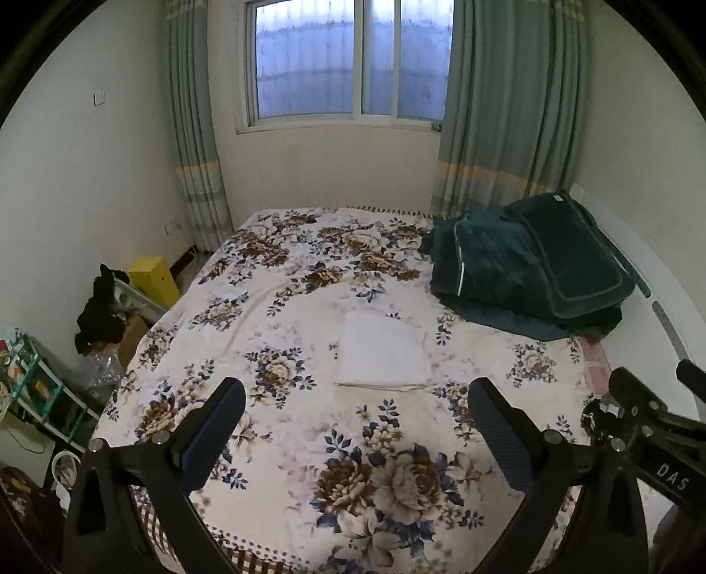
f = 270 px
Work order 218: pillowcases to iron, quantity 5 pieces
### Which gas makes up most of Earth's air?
Nitrogen makes up most of Earth's air.

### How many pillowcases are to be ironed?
The work order lists 5 pieces.

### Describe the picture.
Two black gripper jaws reach over a flower-patterned bed with a folded white cloth item in the middle and a dark green folded bundle to the right, below a window with blue-green curtains.

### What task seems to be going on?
A gripper seems to be folding or handling a white cloth item.

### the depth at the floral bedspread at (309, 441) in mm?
The camera is 602 mm from the floral bedspread at (309, 441).

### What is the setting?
It is a bedroom with a bed near a curtained window.

